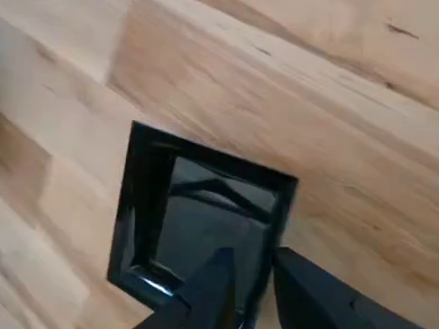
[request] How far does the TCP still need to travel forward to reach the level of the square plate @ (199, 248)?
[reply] The square plate @ (199, 248) is 1.9 centimeters ahead.
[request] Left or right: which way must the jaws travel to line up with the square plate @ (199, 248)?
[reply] Pretty sure it's left.
